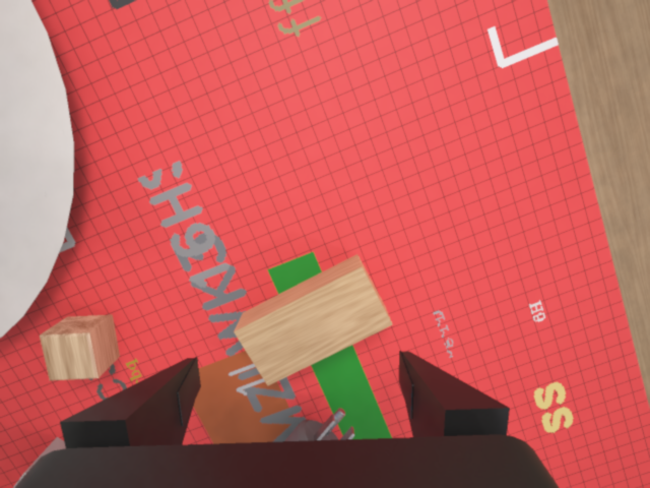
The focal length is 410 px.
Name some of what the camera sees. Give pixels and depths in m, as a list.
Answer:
- block (312, 320): 0.196 m

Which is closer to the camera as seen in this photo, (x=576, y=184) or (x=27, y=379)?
(x=576, y=184)

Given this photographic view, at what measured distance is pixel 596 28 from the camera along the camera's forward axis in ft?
3.360

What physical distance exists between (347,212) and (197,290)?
0.089m

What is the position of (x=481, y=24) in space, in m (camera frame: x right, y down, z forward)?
(0.072, -0.101, 0.189)

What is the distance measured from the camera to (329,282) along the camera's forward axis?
0.193m

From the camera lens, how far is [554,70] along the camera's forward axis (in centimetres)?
19.3

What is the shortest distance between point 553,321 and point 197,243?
0.195 m

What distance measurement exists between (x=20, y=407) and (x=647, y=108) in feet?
4.553

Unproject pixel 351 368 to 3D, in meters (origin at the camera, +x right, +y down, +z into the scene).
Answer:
(0.015, 0.069, 0.228)

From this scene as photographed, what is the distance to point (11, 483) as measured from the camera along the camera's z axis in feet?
0.797

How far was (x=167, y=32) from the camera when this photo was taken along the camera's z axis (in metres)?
0.188

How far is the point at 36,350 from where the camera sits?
8.81 inches

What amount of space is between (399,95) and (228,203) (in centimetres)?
9.9

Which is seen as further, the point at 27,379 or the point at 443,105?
the point at 27,379

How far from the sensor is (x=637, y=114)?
1072 mm

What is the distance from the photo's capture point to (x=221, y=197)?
0.206 m
